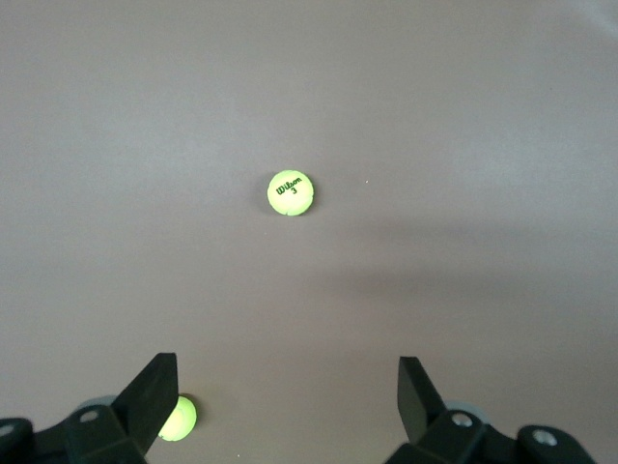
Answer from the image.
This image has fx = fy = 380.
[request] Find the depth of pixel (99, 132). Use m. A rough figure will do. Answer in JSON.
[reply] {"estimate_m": 0.59}
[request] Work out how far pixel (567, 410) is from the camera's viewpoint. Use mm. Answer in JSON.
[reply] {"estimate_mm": 659}
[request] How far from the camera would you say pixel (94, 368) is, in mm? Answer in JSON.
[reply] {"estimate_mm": 639}
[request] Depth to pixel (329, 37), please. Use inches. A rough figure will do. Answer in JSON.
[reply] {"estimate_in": 22}
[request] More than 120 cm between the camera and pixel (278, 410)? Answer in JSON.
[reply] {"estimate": false}
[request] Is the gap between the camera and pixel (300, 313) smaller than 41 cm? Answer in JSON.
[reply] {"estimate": false}
